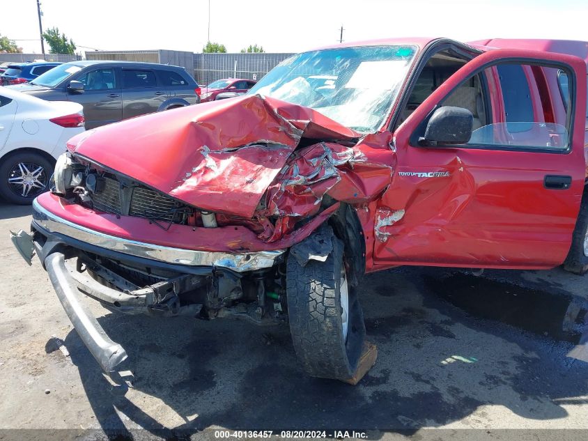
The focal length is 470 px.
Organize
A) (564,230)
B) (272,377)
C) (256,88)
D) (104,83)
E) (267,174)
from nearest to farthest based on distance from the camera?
1. (267,174)
2. (272,377)
3. (564,230)
4. (256,88)
5. (104,83)

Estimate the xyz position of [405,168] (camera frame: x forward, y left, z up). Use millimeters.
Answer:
(3050, -722, 337)

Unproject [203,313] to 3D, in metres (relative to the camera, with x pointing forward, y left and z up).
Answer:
(2.61, 0.50, -0.51)

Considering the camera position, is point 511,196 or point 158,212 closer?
point 158,212

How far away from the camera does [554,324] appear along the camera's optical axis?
381 cm

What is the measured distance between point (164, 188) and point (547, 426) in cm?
242

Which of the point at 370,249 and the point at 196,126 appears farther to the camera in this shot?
the point at 370,249

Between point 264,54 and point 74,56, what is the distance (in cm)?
1890

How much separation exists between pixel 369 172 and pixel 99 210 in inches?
64.1

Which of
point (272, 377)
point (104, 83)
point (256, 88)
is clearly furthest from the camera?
point (104, 83)

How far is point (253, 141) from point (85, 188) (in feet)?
3.83

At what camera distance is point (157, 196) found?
2.61 meters

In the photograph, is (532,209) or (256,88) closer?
(532,209)

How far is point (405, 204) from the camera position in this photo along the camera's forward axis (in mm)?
3107

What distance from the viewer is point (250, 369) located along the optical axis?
3.00 m

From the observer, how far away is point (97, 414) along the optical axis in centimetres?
253

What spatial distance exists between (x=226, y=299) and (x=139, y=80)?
28.5ft

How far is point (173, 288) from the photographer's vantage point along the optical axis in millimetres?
2444

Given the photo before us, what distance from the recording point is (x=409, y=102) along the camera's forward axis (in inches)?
148

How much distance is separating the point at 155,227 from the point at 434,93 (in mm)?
2040

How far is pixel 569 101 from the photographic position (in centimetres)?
370

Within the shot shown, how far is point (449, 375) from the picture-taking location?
9.92 ft

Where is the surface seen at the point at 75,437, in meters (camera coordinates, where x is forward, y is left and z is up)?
(2.36, 1.09, -1.09)
